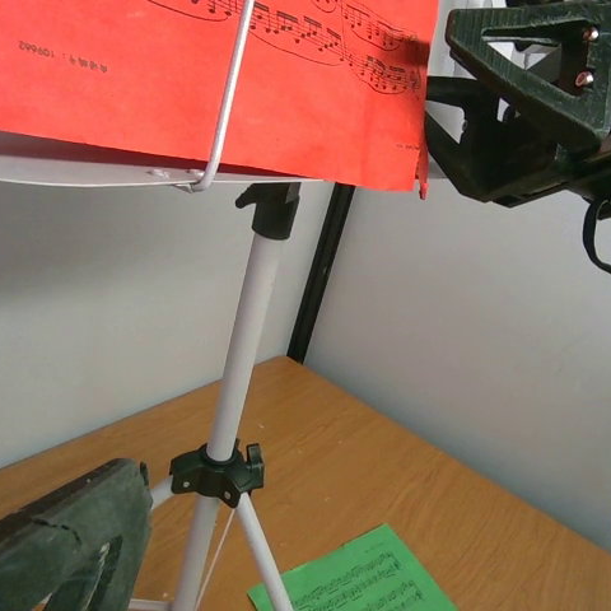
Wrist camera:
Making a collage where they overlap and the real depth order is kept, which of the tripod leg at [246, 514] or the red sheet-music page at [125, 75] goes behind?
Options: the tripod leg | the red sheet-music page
the tripod leg

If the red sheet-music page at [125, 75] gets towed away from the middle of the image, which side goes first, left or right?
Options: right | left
left

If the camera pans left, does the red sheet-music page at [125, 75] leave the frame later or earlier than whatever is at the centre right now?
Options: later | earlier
later

